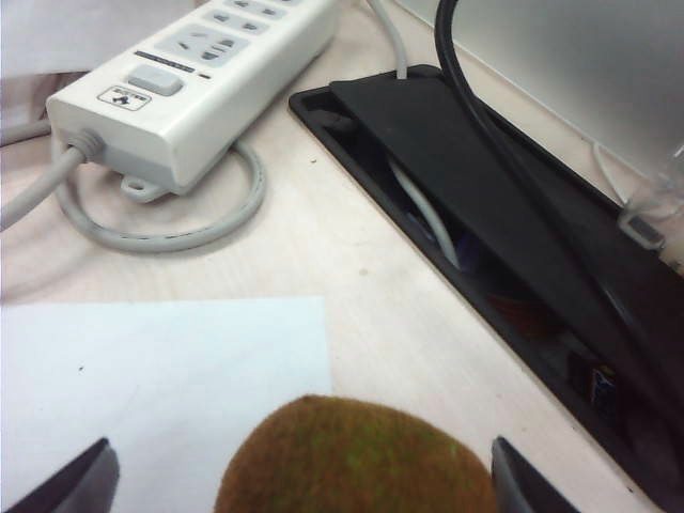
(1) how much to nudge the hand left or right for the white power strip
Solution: Left 6.7 centimetres
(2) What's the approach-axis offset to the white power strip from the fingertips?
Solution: ~14.0 centimetres
